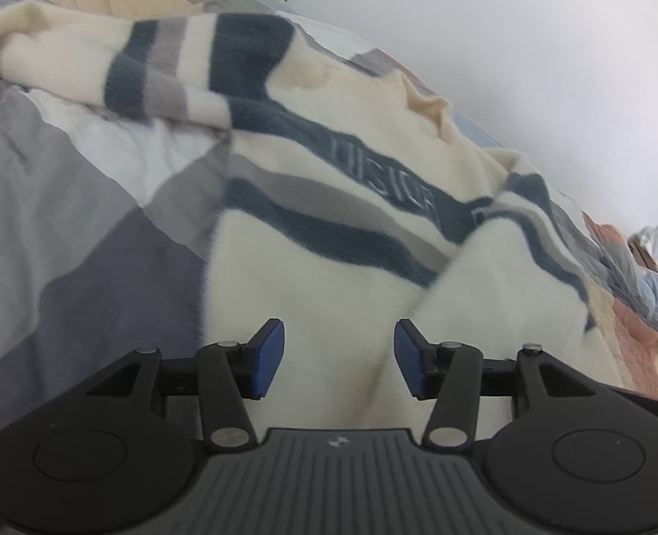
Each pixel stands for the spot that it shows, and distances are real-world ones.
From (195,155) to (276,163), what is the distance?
0.07 meters

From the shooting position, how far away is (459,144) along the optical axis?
19.63 inches

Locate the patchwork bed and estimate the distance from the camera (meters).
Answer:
[69,228], 0.177 meters

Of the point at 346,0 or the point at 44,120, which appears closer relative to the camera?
the point at 44,120

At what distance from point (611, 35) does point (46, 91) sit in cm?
146.8

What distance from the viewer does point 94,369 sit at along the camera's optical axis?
145mm

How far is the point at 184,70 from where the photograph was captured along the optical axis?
0.29 meters

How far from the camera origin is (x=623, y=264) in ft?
2.31

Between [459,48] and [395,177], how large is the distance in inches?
39.43

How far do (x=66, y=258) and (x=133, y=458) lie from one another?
0.16 meters

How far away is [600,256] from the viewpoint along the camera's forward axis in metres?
0.64

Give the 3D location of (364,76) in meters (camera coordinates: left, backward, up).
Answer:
(-0.050, -0.476, 0.272)

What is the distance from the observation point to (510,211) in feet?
1.26

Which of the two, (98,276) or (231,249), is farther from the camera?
(231,249)

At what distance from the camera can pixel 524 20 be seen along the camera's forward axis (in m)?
0.89

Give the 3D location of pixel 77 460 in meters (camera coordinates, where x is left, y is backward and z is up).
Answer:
(0.046, -0.048, -0.036)

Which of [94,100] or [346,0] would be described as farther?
[346,0]

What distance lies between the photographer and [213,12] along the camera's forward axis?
497 mm
